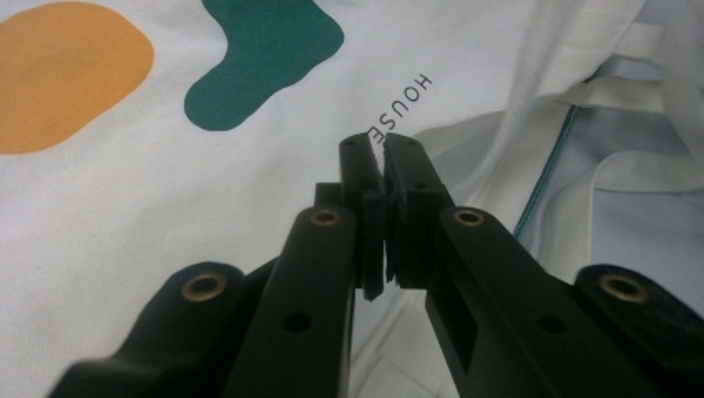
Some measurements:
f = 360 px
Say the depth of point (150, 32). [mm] 201
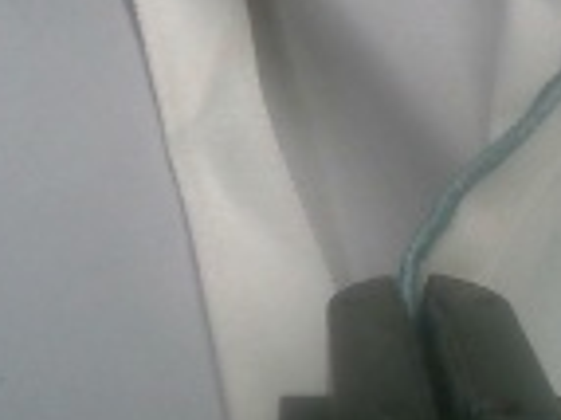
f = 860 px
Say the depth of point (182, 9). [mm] 184
